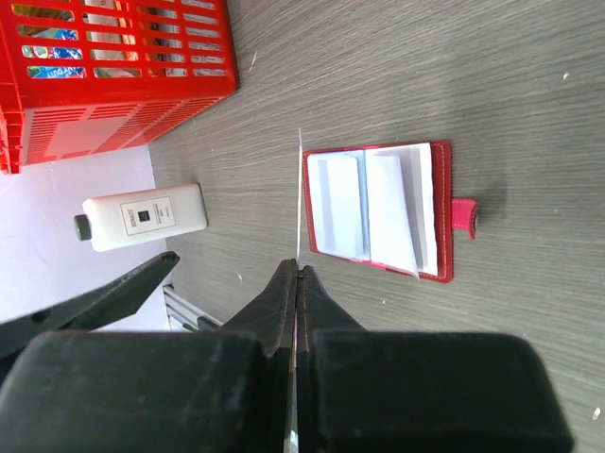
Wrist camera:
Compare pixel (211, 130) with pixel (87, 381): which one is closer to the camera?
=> Pixel (87, 381).
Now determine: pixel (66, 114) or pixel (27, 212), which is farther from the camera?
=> Pixel (27, 212).
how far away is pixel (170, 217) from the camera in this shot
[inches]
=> 21.7 in.
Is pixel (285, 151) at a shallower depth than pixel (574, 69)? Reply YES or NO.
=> NO.
